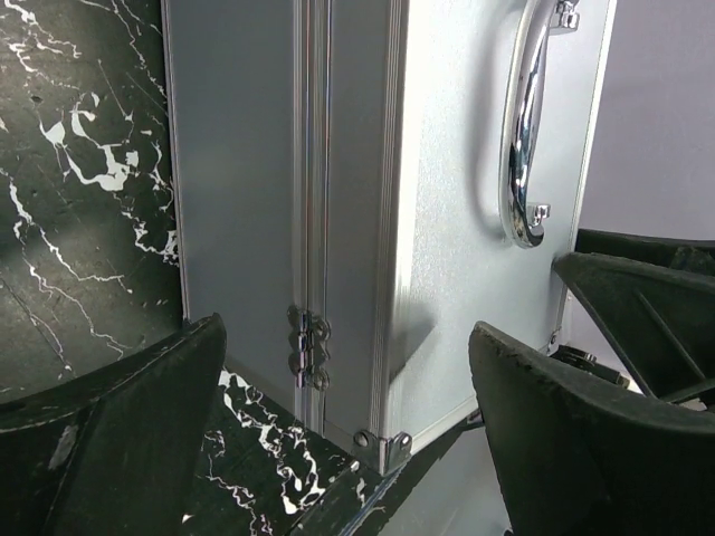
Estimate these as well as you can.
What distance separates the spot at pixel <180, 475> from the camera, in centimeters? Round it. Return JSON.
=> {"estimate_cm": 11}
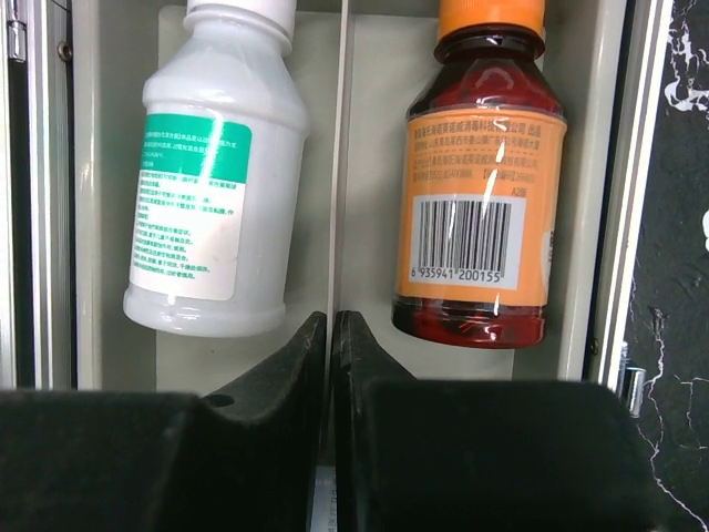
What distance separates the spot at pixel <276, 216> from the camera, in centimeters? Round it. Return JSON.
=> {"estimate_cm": 12}
